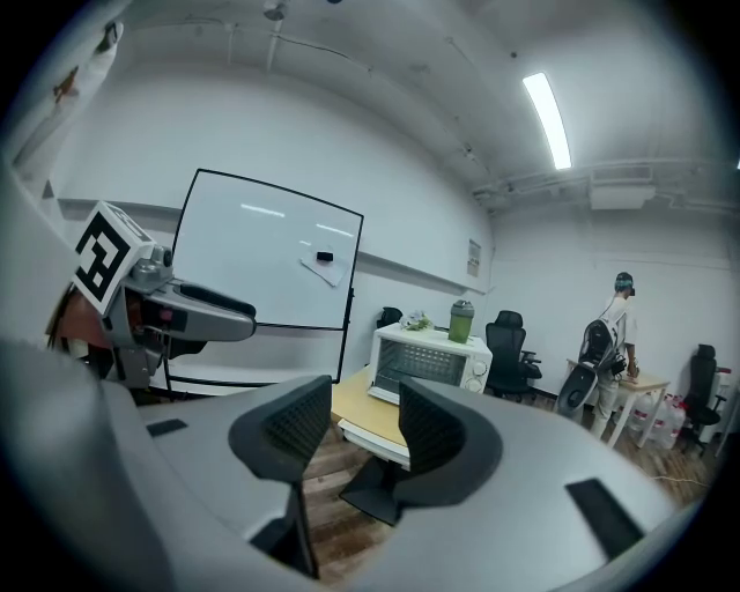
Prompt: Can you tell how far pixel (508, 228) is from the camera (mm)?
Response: Roughly 2642 millimetres from the viewpoint.

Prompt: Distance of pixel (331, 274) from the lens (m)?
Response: Approximately 1.206 metres.

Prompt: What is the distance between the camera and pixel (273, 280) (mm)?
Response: About 1012 millimetres from the camera.

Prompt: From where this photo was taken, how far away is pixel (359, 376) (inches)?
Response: Depth: 31.5 inches.

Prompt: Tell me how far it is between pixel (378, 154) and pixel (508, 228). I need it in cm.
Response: Approximately 275.9 centimetres.

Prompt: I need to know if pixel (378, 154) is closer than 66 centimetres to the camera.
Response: Nope.

